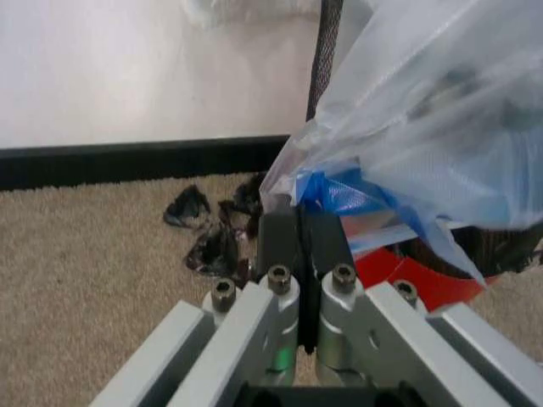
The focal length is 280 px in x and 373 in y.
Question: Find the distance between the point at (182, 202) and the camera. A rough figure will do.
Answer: 395 mm

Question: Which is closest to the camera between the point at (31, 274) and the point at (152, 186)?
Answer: the point at (31, 274)

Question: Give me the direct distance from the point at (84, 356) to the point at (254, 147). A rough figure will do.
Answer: 284 mm

